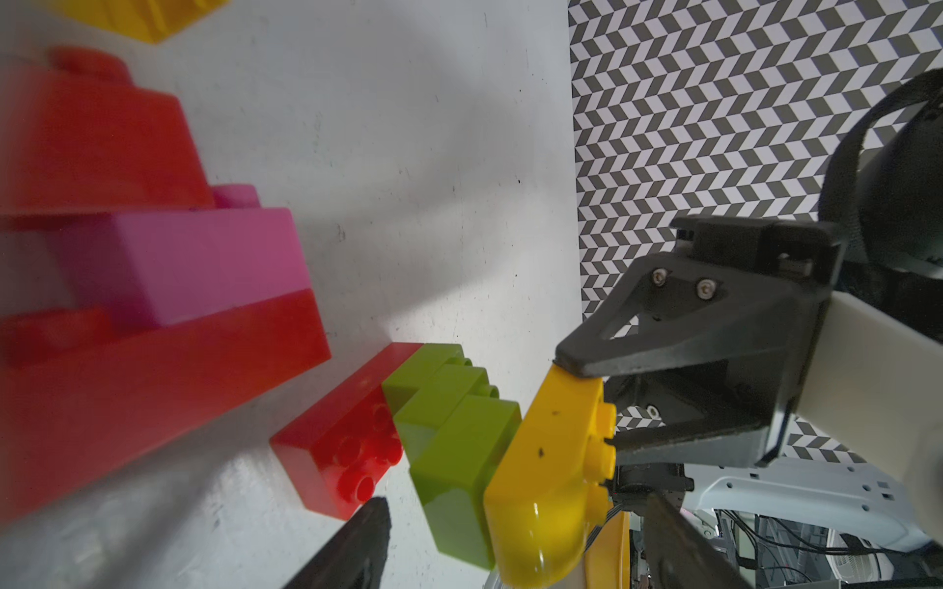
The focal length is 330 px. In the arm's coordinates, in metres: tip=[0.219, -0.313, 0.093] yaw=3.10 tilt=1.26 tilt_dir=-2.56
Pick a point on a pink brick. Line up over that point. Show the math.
Pink brick: at (172, 266)
Going straight down, the gripper lands at: (501, 504)
Offset right in the picture ≈ -0.060 m
Offset up in the picture ≈ 0.055 m
Picture right, in the arm's axes = (cos(yaw), sin(yaw)) = (cos(3.10), sin(3.10)) = (-0.999, 0.042)
Picture up, in the arm's axes = (-sin(yaw), cos(yaw)) = (-0.042, -0.999)
Move = offset right × picture right + offset up × picture up = -0.060 × (-0.999, 0.042) + 0.055 × (-0.042, -0.999) = (0.058, -0.057) m
Target = tip + move = (0.219, -0.313) + (0.058, -0.057) = (0.277, -0.370) m
Length of the move = √(0.058² + (-0.057)²) = 0.081 m
Already lined up (within 0.02 m)? 0.081 ≥ 0.02, so no
